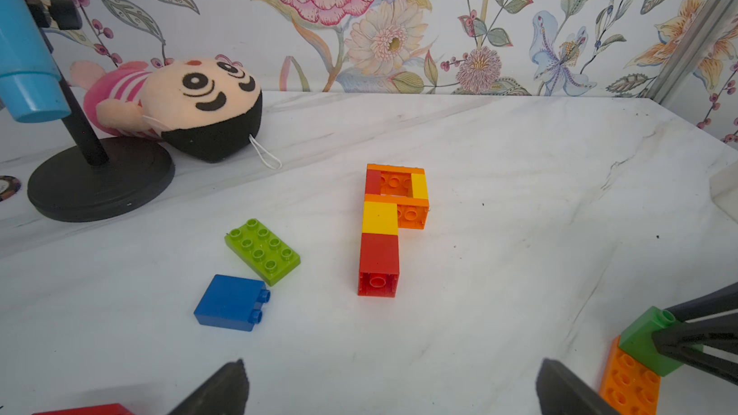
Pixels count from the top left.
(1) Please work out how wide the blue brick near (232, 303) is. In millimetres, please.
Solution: About 42 millimetres.
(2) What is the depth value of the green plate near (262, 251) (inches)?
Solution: About 10.1 inches.
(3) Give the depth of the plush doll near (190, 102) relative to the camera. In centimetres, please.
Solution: About 28.8 centimetres.
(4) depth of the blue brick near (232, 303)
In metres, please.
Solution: About 0.220 metres.
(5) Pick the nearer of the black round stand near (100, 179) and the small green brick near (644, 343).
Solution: The small green brick.
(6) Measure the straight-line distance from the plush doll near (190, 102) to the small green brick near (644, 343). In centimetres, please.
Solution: About 42.1 centimetres.
